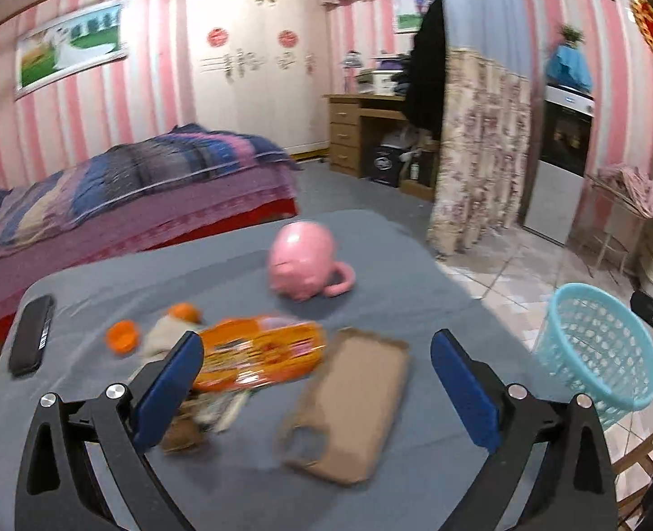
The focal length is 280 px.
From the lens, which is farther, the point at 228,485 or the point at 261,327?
the point at 261,327

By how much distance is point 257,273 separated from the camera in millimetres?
371

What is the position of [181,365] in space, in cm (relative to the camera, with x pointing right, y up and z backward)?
(-5.2, -3.7, -8.7)

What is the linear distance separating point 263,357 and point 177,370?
165 mm

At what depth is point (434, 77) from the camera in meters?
1.256

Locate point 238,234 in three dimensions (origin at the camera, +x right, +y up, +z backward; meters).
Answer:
(-0.147, 0.051, -0.450)

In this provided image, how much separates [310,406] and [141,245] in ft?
3.554

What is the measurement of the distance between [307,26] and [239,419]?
3349 millimetres

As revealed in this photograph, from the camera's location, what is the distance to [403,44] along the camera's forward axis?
1.893 m

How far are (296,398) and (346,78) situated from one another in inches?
117.80

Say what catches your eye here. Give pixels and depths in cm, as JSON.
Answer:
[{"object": "orange crinkled snack wrapper", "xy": [261, 356], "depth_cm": 24.1}, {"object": "grey-clothed table", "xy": [406, 257], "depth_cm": 40.3}]

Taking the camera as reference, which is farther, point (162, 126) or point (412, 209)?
point (162, 126)

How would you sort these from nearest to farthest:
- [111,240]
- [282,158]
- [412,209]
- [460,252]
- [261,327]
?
[261,327]
[111,240]
[282,158]
[460,252]
[412,209]

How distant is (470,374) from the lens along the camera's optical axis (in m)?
0.077

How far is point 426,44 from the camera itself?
118.1cm

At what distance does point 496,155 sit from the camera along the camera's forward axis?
3.573 feet

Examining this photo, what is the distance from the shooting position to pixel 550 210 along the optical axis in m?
1.372

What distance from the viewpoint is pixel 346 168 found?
244.0 cm
